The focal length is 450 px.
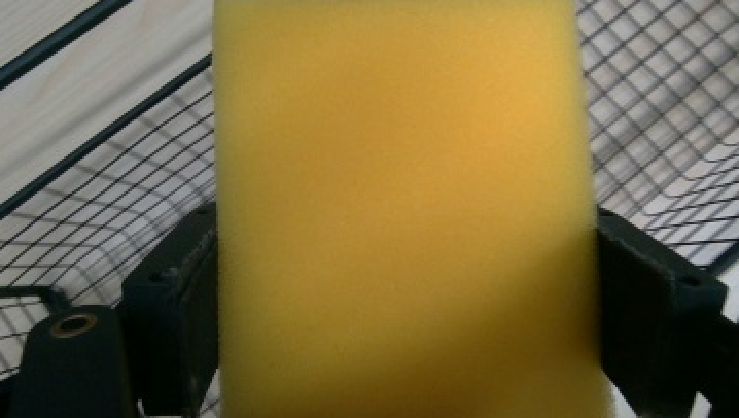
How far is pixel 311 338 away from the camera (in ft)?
0.250

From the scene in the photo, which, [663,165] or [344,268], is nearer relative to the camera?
[344,268]

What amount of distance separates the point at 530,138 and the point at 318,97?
0.038 meters

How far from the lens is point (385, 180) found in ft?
0.254

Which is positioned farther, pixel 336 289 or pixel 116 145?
pixel 116 145

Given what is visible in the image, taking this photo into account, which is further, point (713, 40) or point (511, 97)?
point (713, 40)

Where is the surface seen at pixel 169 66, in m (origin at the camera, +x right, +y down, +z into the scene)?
(-0.102, -0.072, 0.222)

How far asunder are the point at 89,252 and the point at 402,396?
19.2cm

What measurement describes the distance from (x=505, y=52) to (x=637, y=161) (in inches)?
6.75

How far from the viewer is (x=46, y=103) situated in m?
0.220

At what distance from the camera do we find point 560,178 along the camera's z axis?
79 mm

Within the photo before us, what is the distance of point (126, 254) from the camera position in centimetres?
20.9

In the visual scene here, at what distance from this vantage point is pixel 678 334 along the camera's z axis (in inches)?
2.64

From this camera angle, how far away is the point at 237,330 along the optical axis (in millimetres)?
77

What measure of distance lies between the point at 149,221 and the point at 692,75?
0.274m

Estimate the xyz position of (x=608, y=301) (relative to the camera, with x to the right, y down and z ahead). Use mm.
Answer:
(42, 16, 79)

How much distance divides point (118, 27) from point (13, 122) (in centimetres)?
7.1

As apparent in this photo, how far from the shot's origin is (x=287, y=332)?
76 mm

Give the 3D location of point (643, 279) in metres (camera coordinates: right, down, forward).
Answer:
(0.043, 0.011, 0.071)

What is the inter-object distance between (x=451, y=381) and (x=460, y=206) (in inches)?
1.18

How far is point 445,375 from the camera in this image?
77 mm
